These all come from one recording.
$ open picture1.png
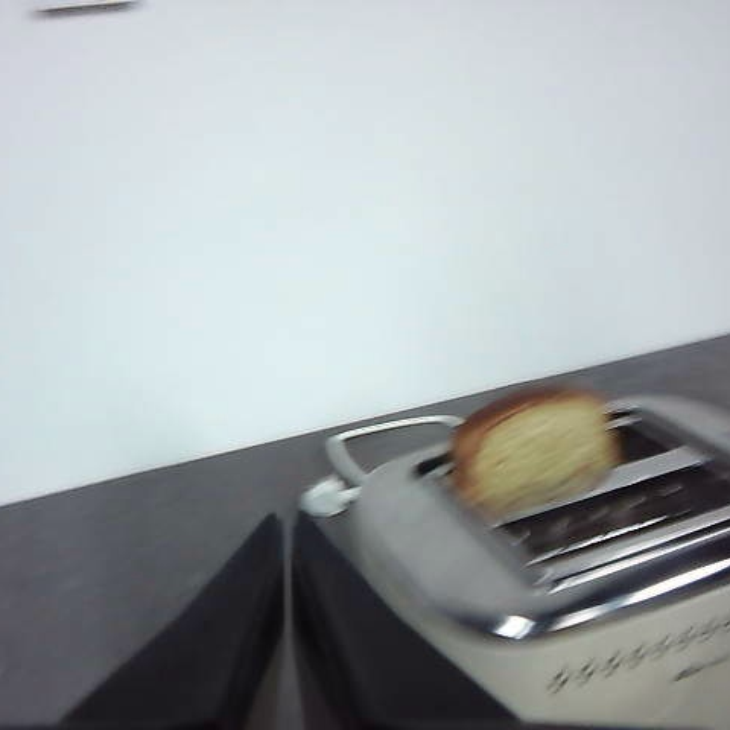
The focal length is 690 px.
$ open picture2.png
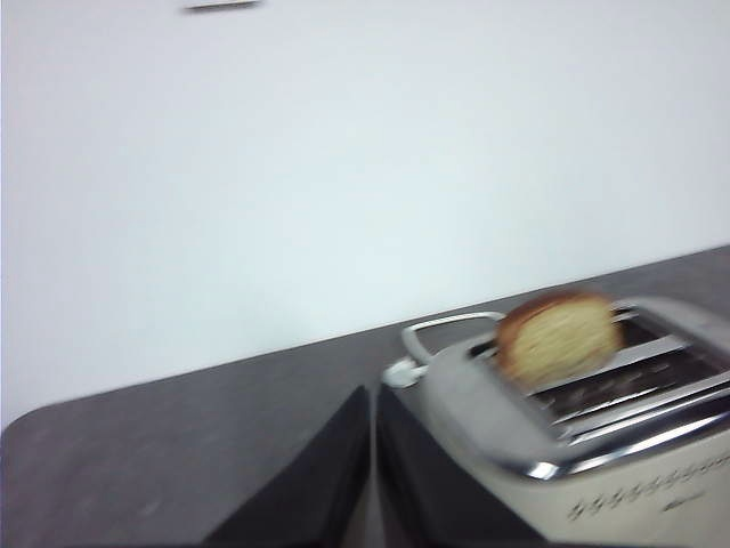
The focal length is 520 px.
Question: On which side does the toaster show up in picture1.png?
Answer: right

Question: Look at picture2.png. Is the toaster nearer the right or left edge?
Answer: right

